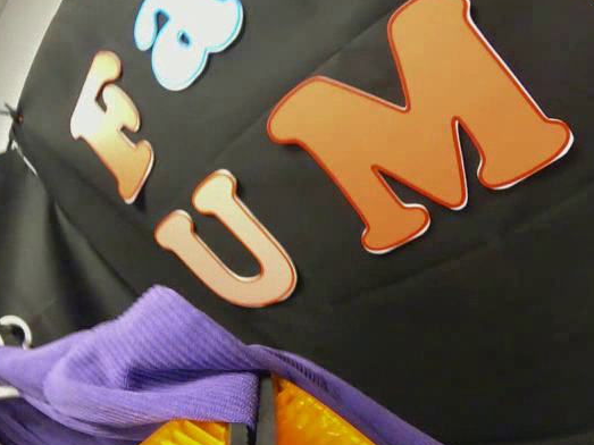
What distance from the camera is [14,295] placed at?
84.6 cm

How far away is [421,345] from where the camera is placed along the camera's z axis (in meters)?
0.681

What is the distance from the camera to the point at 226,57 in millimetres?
570

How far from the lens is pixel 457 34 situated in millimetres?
408

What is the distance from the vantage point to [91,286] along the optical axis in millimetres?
982

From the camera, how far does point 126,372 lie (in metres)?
0.118

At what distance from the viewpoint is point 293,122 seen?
561 mm

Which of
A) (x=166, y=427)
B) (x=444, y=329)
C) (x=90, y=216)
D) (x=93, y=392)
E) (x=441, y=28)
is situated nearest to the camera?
(x=166, y=427)

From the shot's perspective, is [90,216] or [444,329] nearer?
[444,329]

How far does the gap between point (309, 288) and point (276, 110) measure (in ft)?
1.263

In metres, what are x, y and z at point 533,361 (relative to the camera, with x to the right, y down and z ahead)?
(0.510, 0.322, 0.595)

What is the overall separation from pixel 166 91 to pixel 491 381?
99.1 cm

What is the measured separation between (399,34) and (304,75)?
6.52 inches

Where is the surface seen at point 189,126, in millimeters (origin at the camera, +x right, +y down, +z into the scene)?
(-203, -211, 654)

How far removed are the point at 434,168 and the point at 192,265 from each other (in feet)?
1.898

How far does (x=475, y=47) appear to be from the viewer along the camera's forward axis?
406 millimetres

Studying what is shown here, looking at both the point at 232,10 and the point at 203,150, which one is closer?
the point at 232,10

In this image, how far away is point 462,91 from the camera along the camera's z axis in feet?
1.458

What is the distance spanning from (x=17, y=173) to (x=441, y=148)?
1.247m

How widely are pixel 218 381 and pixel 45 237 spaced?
43.75 inches

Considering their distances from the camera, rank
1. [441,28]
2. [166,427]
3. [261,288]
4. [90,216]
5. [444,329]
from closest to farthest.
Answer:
[166,427], [441,28], [444,329], [261,288], [90,216]

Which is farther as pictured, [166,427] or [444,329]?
[444,329]

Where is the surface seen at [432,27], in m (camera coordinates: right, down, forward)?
(0.200, -0.304, 0.418)
